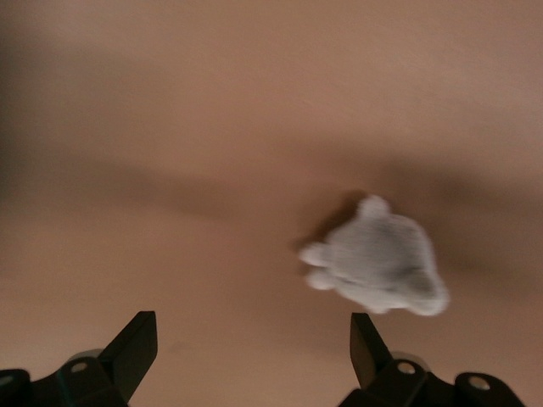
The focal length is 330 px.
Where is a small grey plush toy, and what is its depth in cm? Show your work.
Position in the image: (376, 259)
Opposite edges: (340, 226), (410, 310)
Span in pixels = √((410 - 340)² + (310 - 226)²) = 109 px
Actual span ≈ 9.1 cm
Distance from the camera = focal length × actual span / span in pixels = 330 × 9.1 / 109 = 27.6 cm
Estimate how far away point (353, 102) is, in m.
0.280
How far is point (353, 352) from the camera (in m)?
0.142
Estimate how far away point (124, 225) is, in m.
0.308
